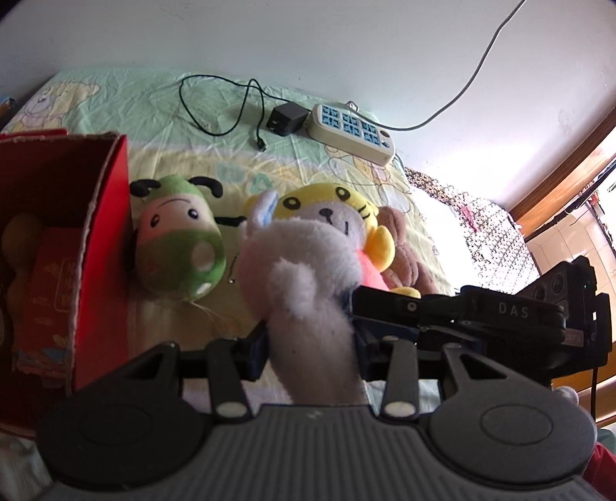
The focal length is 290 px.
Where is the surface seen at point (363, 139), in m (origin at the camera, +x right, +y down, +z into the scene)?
(0.082, -0.209, 0.478)

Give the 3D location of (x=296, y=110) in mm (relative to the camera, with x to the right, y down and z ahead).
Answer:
(-36, -248, 440)

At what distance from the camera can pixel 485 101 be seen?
628mm

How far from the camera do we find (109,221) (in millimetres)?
147

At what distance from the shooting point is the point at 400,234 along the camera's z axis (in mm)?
341

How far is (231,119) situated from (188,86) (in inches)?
5.34

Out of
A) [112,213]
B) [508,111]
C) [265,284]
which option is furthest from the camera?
[508,111]

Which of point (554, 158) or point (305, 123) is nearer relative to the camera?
point (305, 123)

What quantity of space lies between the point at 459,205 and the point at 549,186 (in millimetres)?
600

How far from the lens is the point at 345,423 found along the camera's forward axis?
55mm

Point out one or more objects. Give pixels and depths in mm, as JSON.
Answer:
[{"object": "green plush", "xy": [181, 239], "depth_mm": 199}, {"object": "cartoon-print bedsheet", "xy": [154, 116], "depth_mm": 353}, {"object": "white plush rabbit", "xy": [304, 266], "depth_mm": 132}, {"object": "open red box", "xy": [104, 231], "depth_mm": 137}, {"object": "black charger", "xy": [287, 118], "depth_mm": 417}, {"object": "white power strip", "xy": [354, 131], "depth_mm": 481}]

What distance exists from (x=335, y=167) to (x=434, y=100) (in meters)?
0.415

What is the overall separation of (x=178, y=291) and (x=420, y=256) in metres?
0.344

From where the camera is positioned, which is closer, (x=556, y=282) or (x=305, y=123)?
(x=556, y=282)

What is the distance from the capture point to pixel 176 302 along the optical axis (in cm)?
24.1

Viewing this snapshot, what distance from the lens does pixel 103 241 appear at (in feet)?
0.447

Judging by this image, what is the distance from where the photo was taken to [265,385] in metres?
0.235

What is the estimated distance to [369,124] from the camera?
0.524 meters
